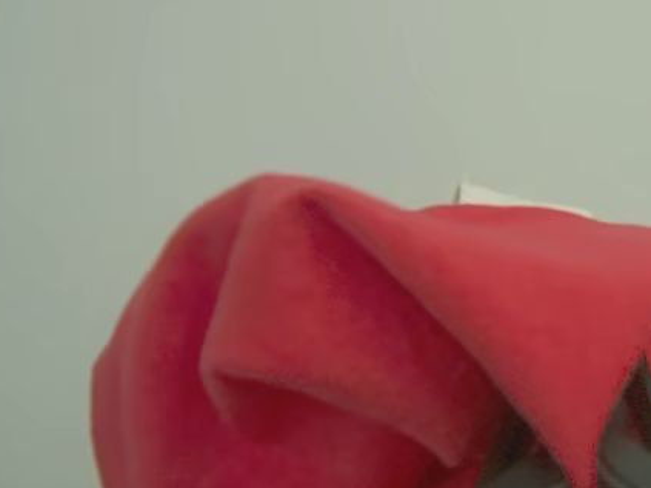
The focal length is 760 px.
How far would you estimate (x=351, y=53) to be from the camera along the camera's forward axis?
399 mm

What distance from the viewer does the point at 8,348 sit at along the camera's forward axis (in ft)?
1.523

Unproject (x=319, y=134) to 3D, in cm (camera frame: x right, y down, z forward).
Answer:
(0.0, -5.6, 41.5)

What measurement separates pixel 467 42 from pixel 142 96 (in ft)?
0.519

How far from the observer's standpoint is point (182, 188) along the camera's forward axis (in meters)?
0.426

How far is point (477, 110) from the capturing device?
410mm

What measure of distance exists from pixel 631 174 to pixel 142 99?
0.852 ft

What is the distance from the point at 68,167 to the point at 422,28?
0.184 m

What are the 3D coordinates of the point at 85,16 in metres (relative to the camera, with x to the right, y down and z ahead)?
(-0.101, -0.100, 0.392)

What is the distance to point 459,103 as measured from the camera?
1.341 ft

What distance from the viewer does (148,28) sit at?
1.292 ft

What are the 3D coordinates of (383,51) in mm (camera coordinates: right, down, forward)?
(31, -96, 398)

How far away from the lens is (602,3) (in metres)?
0.388

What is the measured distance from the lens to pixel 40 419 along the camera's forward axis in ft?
1.589

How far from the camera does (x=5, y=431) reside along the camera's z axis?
0.486 meters
